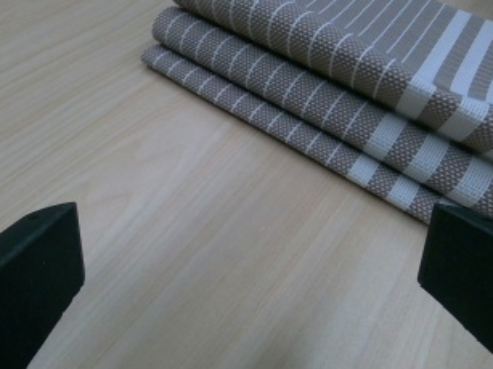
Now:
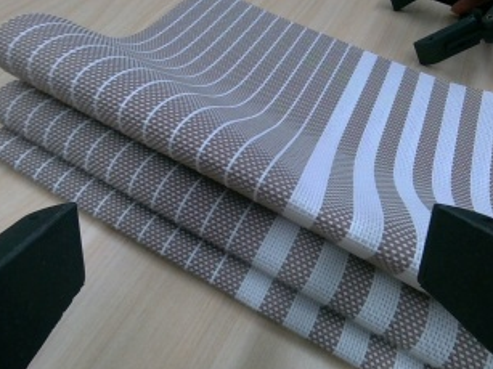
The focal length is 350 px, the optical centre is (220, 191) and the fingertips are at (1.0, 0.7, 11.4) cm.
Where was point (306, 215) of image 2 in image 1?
[423, 94]
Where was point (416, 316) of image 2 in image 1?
out of view
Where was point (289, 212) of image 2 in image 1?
[408, 93]
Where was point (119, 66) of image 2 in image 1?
out of view
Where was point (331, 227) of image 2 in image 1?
[444, 102]
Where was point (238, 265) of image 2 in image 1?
[351, 150]
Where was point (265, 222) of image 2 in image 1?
[378, 115]
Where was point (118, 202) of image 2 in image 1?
[251, 101]
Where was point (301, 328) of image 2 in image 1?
[402, 200]
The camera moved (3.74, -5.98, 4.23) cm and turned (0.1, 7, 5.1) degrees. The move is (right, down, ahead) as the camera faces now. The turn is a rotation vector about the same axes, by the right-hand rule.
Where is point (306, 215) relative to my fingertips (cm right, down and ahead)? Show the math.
In image 1: (423, 94)
Lens distortion: small
Corrected for the turn = (423, 94) rotated by (-0.1, -7, -5.1) degrees = (361, 85)
Disparity in y = 85 - 215 = -130 px
Pixels from centre = 85 - 191 = -106 px
Depth = (focal length × move down - pixels from centre × move ahead) / disparity = (350 × (-5.98) - (-106) × 4.23) / (-130) = (-2093 - (-448.38)) / (-130) = -1644.62 / (-130) = 12.7 cm
Right of the camera = (x - centre x) × depth / focal length = (306 - 220) × 12.7 / 350 = 3.1 cm
Down from the camera = (y - centre y) × depth / focal length = (215 - 191) × 12.7 / 350 = 0.9 cm
Offset = (right, down, depth) - fingertips = (3.1, 0.9, 12.7) - (1.0, 0.7, 11.4) = (2.1, 0.2, 1.3) cm
If I closed now, would that point be between the fingertips? maybe
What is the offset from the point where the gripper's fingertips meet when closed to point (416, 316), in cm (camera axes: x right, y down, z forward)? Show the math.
In image 1: out of view, so can't triangulate
Estimated depth ≈ 13.3 cm
Right of the camera = (x - centre x) × depth / focal length = (416 - 220) × 13.3 / 350 = 7.4 cm
Down from the camera = (y - centre y) × depth / focal length = (316 - 191) × 13.3 / 350 = 4.8 cm
Offset = (right, down, depth) - fingertips = (7.4, 4.8, 13.3) - (1.0, 0.7, 11.4) = (6.4, 4.1, 1.9) cm
If I closed now, would that point be between the fingertips? no
